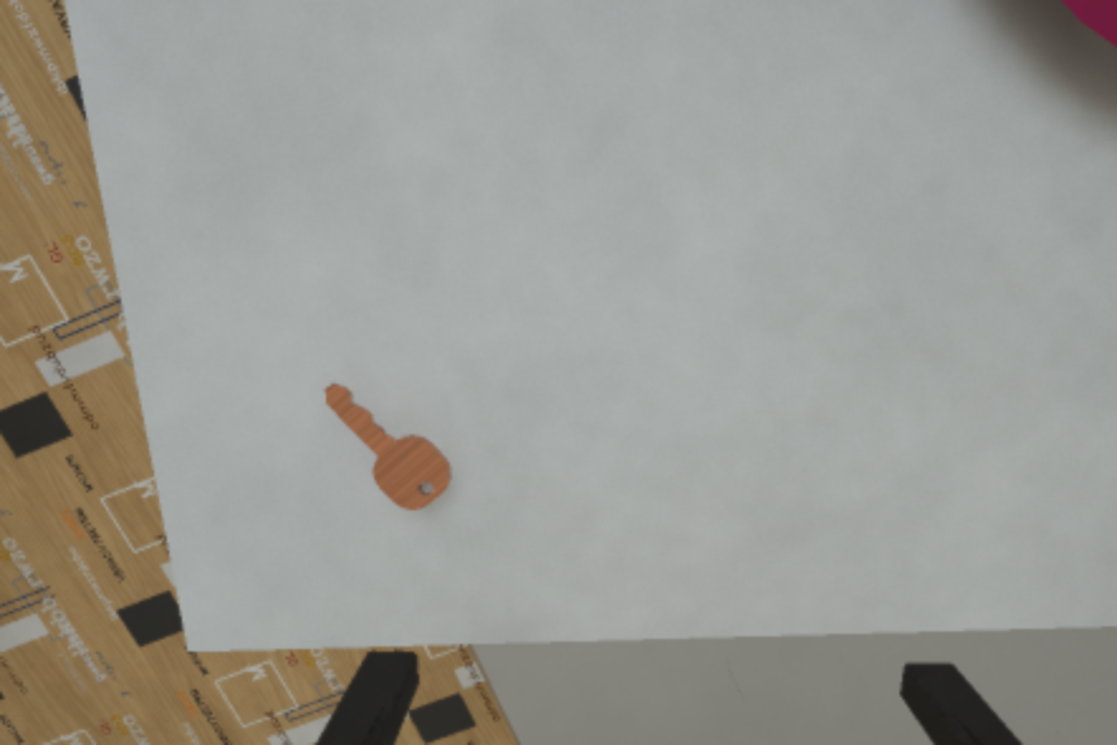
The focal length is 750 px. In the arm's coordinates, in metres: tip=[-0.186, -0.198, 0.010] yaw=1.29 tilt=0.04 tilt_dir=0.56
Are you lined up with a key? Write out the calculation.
Key: pixel (395, 455)
Going straight down, the gripper lands at: (626, 505)
Offset right in the picture ~ -0.062 m
Offset up in the picture ~ 0.014 m
Picture right, in the arm's axes = (cos(yaw), sin(yaw)) = (cos(1.29), sin(1.29)) = (0.277, 0.961)
Picture up, in the arm's axes = (-sin(yaw), cos(yaw)) = (-0.961, 0.277)
Move = offset right * picture right + offset up * picture up = -0.062 * (0.277, 0.961) + 0.014 * (-0.961, 0.277) = (-0.031, -0.056) m
New position = tip + move = (-0.186, -0.198) + (-0.031, -0.056) = (-0.217, -0.254) m
Distance to move = sqrt((-0.031)**2 + (-0.056)**2) = 0.064 m
Lined up (within 0.02 m)? 0.064 >= 0.02, so no
